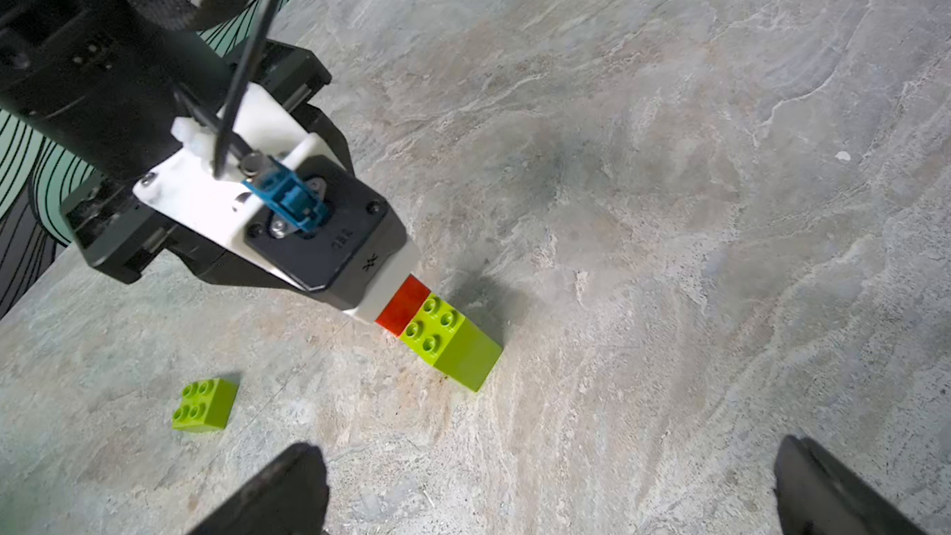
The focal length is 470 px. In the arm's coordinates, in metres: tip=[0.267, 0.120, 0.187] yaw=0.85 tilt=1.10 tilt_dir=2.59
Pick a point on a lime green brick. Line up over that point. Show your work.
Lime green brick: at (202, 413)
Going straight down, the gripper lands at: (655, 517)
Offset right in the picture ~ -0.323 m
Offset up in the picture ~ 0.061 m
Picture right, in the arm's axes = (cos(yaw), sin(yaw)) = (cos(0.85), sin(0.85)) = (0.660, 0.751)
Picture up, in the arm's axes = (-sin(yaw), cos(yaw)) = (-0.751, 0.660)
Move = offset right * picture right + offset up * picture up = -0.323 * (0.660, 0.751) + 0.061 * (-0.751, 0.660) = (-0.259, -0.202) m
New position = tip + move = (0.267, 0.120) + (-0.259, -0.202) = (0.008, -0.082) m
Distance to move = sqrt((-0.259)**2 + (-0.202)**2) = 0.328 m
Lined up before moving (within 0.02 m)? 0.328 >= 0.02, so no
